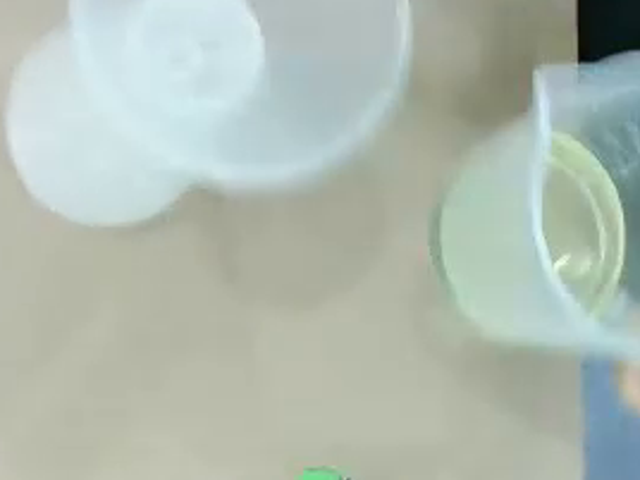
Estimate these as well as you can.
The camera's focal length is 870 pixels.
The spot at column 80, row 335 appears at a camera distance of 42.6 cm.
Between the spot at column 189, row 259 and the spot at column 342, row 25, the nearer to the camera turns out to be the spot at column 342, row 25.
Between the spot at column 309, row 292 and the spot at column 80, row 335, the distance is 12.9 cm.
